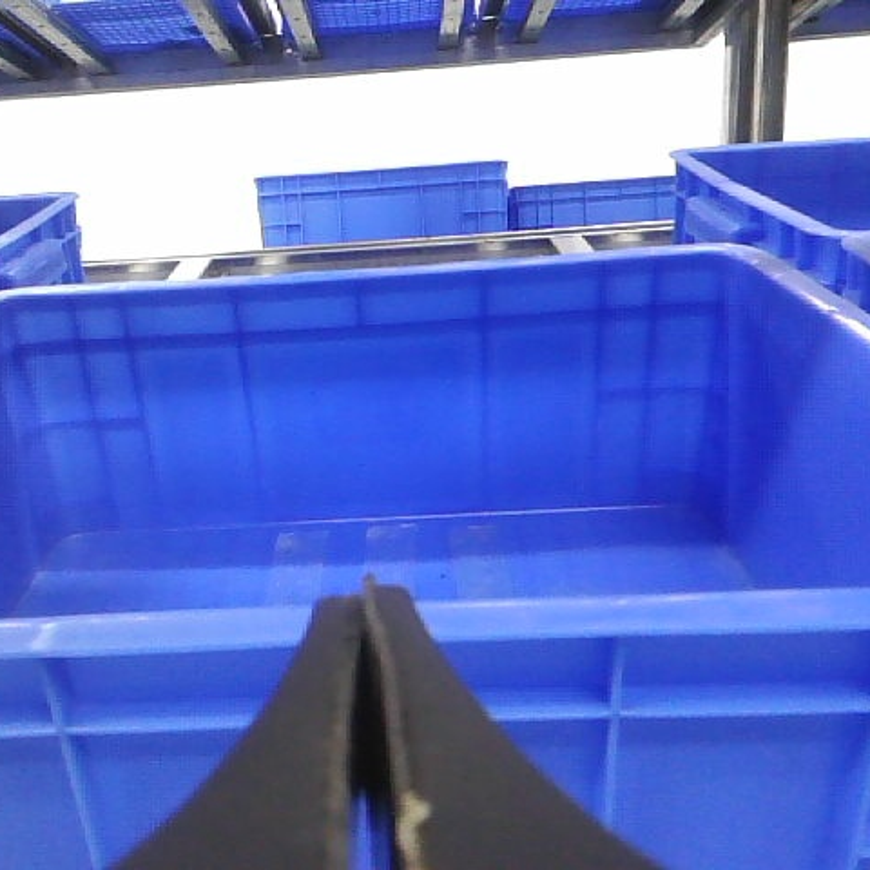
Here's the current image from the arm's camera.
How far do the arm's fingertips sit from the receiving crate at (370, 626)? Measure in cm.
Roughly 1.8cm.
